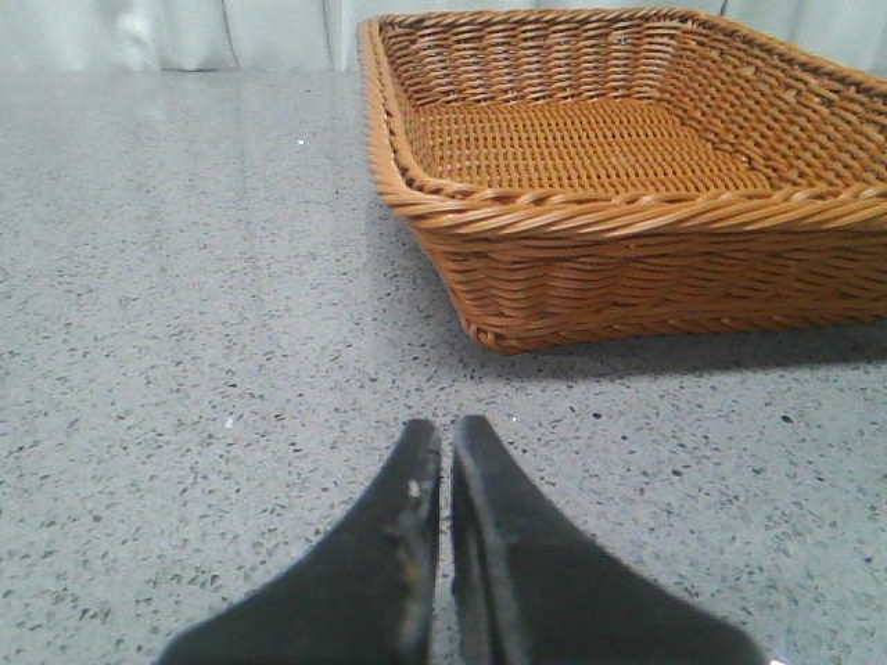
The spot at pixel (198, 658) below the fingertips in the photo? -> Yes.
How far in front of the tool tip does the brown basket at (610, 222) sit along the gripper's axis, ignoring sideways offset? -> Still 83 millimetres.
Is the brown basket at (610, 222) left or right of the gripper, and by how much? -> It's 46 millimetres right.
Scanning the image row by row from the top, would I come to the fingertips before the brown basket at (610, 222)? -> No.
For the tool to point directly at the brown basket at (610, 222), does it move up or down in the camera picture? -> Up, in its own frame.
